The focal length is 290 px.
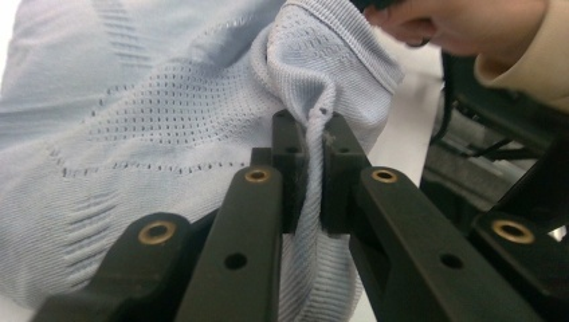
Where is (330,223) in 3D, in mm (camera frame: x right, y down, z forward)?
(14, 19, 89)

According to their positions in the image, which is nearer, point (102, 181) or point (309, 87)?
point (309, 87)

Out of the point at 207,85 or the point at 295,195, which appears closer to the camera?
the point at 295,195

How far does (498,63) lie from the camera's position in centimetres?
27.1

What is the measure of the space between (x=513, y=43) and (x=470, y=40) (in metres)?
0.04

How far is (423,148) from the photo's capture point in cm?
28.0

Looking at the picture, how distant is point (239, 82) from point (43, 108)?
9.9 cm

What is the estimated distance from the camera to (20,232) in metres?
0.12

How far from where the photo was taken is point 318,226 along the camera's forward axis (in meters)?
0.09

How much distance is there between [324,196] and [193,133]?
0.08m

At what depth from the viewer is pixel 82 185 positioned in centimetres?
12.7

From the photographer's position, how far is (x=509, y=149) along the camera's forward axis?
1178 mm

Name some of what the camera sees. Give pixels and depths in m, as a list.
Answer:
- light-blue knit garment (154, 114): 0.143 m

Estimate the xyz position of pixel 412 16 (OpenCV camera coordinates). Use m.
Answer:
(0.096, -0.108, 0.216)

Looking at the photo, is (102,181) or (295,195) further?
(102,181)

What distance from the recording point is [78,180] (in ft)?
0.42

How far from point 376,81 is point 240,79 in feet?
0.22

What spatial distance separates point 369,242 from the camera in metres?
0.08
